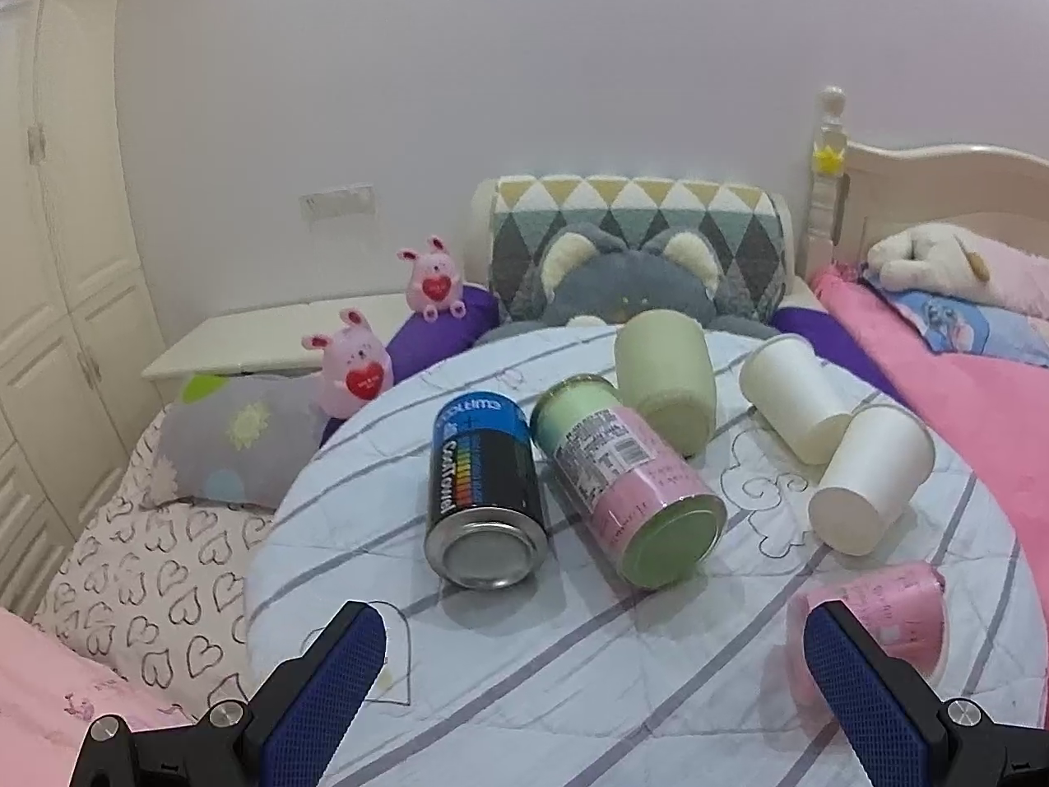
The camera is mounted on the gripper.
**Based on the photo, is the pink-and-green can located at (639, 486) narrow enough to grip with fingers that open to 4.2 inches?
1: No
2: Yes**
2

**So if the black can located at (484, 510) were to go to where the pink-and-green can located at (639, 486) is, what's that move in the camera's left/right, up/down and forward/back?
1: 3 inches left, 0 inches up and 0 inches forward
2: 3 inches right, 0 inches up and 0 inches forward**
2

